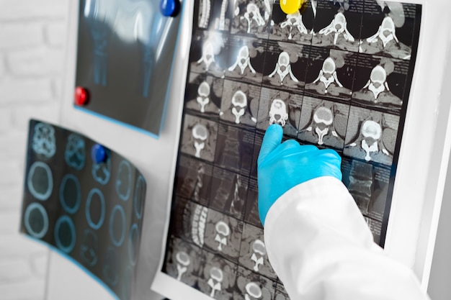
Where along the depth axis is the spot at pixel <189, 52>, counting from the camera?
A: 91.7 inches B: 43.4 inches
B: 43.4 inches
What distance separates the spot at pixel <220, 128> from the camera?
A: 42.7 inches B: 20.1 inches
A: 42.7 inches
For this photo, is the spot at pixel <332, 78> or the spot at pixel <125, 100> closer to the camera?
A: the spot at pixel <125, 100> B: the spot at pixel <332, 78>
B: the spot at pixel <332, 78>
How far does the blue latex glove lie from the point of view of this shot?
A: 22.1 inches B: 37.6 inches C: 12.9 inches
B: 37.6 inches
